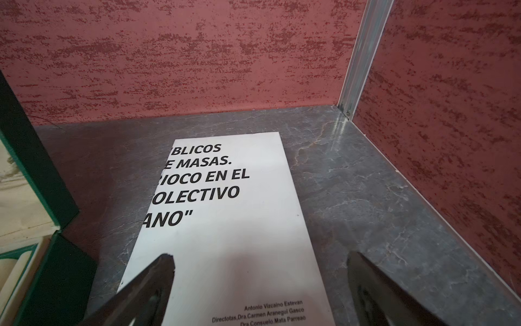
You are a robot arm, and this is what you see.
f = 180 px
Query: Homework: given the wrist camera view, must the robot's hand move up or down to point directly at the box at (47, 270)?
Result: down
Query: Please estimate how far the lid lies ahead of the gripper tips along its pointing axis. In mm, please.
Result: 56 millimetres
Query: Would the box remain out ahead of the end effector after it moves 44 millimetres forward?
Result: no
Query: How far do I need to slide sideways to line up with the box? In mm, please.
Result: 154 millimetres to the left
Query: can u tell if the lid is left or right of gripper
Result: left
